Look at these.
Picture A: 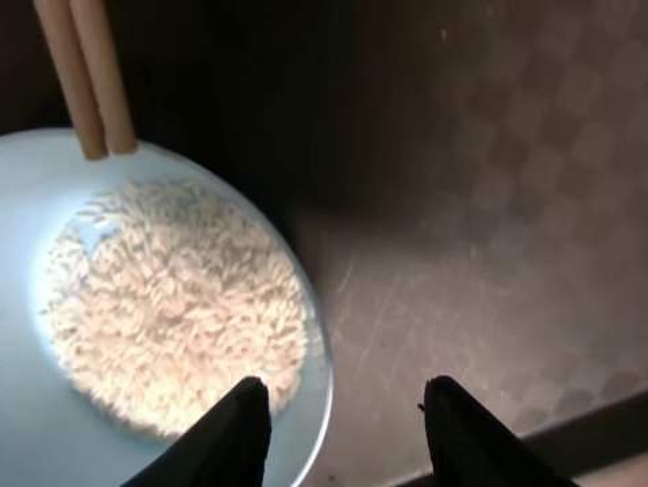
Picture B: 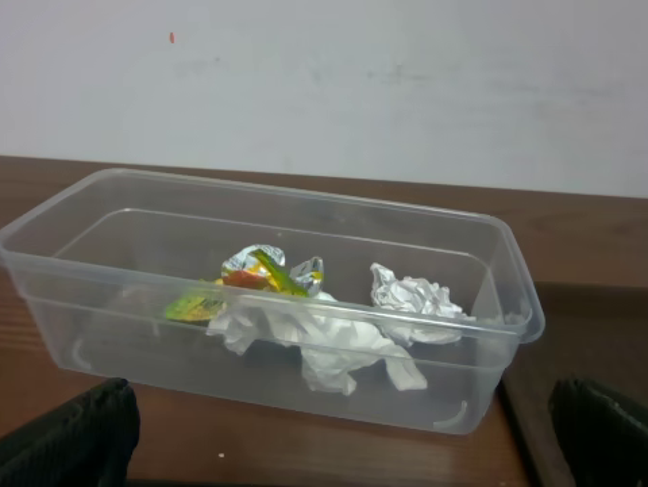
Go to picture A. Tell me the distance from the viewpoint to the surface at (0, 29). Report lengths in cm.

14.0 cm

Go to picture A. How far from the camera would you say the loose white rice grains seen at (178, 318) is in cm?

14.1 cm

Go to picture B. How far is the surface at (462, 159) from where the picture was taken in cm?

59.8 cm

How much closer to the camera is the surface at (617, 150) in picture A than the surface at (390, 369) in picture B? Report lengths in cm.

11.0 cm

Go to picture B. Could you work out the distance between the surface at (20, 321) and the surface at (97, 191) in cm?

11.8 cm

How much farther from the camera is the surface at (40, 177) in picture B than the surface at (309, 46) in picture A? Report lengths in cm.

43.4 cm

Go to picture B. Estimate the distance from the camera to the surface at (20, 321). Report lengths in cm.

34.7 cm

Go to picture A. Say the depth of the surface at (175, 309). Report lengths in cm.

14.1 cm

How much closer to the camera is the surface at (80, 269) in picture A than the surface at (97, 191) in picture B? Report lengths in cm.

19.2 cm

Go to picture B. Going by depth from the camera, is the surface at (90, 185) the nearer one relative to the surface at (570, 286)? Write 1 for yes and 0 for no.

1

